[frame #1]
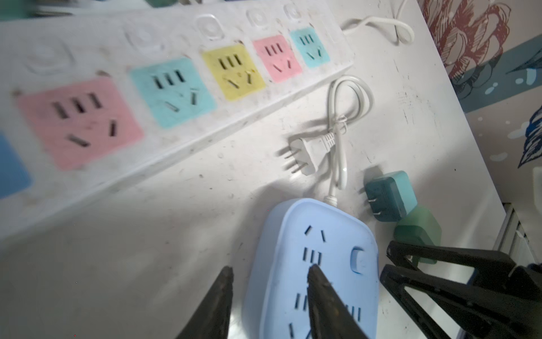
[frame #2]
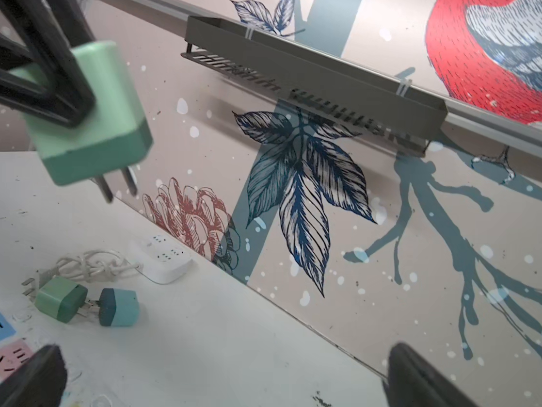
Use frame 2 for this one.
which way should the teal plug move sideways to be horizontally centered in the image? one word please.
Right.
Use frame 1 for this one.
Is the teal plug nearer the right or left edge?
Right.
